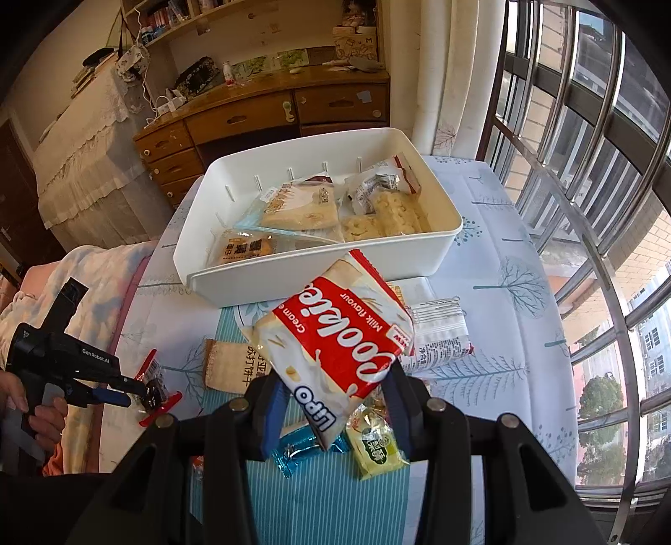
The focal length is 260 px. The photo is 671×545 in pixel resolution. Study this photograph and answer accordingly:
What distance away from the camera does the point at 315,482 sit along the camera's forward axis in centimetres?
19.9

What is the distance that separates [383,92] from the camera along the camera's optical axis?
699 millimetres

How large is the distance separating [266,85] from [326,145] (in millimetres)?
718

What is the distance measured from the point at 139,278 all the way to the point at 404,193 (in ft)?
2.253

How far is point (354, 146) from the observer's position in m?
0.376

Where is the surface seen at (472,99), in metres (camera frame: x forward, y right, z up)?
(0.311, 0.239, 0.332)

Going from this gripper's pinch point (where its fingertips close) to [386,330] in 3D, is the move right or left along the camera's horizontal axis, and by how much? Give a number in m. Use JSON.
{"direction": "right", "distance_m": 0.019}

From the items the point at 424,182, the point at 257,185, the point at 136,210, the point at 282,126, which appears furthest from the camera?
the point at 136,210

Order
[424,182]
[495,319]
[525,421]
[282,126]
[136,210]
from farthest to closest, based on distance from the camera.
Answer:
[136,210]
[282,126]
[424,182]
[495,319]
[525,421]

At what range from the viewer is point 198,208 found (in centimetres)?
30.6

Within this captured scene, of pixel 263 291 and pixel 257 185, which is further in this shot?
pixel 257 185

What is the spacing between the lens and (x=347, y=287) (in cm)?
11.4

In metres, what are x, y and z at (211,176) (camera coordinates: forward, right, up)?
(0.350, -0.202, 0.181)

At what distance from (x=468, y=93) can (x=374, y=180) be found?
0.254 metres

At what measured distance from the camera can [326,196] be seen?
33.0 centimetres

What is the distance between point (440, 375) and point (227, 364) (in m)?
0.230

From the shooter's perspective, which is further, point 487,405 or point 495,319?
point 495,319

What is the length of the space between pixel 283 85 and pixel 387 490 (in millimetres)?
1093

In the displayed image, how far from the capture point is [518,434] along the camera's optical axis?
5.2 centimetres

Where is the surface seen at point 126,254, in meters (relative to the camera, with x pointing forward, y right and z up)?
(0.548, -0.601, 0.099)

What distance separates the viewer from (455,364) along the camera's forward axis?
24.8 centimetres

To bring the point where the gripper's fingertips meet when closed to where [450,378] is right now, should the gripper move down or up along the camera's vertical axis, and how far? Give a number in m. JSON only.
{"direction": "down", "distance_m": 0.058}

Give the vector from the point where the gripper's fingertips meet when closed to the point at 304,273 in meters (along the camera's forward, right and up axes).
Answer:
(0.132, -0.034, 0.052)

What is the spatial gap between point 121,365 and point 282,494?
0.988ft

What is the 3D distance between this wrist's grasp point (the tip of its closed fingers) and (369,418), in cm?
12.2

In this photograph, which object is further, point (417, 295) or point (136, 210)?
point (136, 210)

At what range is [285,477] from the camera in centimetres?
20.3
